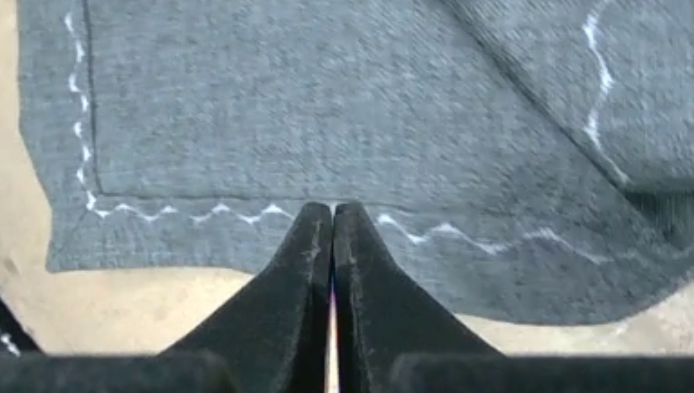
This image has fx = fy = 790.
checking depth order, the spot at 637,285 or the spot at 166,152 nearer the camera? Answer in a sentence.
In the comparison between the spot at 637,285 and the spot at 166,152, the closer to the camera is the spot at 637,285.
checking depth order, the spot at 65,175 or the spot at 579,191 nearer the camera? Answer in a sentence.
In the comparison between the spot at 65,175 and the spot at 579,191, the closer to the camera is the spot at 579,191.
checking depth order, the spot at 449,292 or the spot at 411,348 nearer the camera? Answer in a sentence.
In the comparison between the spot at 449,292 and the spot at 411,348, the closer to the camera is the spot at 411,348.
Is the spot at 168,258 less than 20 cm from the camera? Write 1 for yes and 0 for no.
0
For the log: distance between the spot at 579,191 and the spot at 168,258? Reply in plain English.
Straight-line distance, the spot at 579,191 to the spot at 168,258: 13.6 cm.
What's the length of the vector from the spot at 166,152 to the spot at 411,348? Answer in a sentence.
As the crow flies, the spot at 166,152 to the spot at 411,348 is 18.5 cm.
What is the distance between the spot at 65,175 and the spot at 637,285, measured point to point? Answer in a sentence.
From the spot at 65,175 to the spot at 637,285 it is 19.2 cm.
